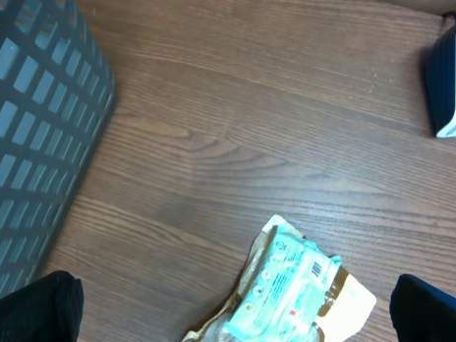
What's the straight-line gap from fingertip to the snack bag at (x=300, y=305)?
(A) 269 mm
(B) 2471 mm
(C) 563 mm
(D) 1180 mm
(A) 269 mm
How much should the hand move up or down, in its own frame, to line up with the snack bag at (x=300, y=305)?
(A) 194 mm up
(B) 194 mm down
(B) 194 mm down
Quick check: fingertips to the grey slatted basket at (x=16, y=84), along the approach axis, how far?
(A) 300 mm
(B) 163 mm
(B) 163 mm
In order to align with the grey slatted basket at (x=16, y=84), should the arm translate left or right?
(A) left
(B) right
(A) left
